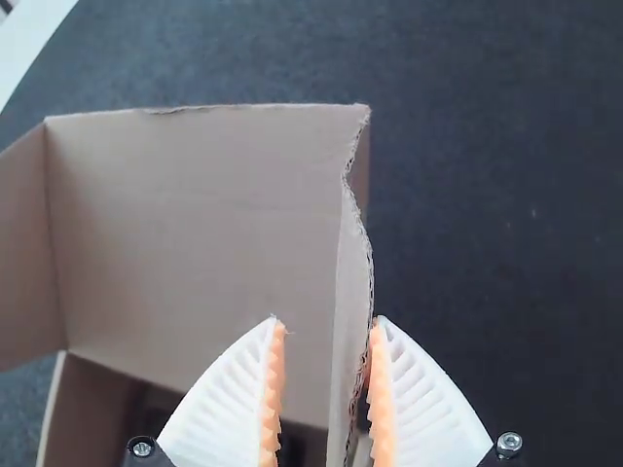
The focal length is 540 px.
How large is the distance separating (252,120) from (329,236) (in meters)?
0.050

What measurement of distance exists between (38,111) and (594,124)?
0.561 meters

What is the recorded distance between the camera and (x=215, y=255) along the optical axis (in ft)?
0.679

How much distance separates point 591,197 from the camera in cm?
31.1

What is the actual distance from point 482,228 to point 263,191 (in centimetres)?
18.0

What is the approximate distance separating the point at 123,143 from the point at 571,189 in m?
0.273

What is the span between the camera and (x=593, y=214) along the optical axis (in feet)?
1.006

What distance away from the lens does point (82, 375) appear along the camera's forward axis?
271mm

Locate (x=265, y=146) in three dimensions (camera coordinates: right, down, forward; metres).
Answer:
(-0.019, -0.035, 0.189)

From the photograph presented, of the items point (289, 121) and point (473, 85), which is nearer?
point (289, 121)

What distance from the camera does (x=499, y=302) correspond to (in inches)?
11.90

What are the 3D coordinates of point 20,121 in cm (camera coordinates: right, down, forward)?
(-35.4, -14.8, 52.7)

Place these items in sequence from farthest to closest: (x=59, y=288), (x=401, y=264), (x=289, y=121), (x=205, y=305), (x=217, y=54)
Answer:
(x=217, y=54) → (x=401, y=264) → (x=59, y=288) → (x=205, y=305) → (x=289, y=121)

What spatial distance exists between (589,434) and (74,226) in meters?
0.297

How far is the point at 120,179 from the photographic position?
21.5 centimetres

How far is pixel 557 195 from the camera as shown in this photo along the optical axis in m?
0.320

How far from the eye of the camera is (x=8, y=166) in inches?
8.24

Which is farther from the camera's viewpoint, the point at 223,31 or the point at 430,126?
the point at 223,31

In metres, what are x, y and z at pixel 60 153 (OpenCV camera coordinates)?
(-0.122, -0.044, 0.224)

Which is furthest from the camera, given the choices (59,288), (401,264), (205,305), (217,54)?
(217,54)

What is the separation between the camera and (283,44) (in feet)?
1.459

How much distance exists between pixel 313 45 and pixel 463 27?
0.427 ft

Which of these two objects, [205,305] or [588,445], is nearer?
[205,305]
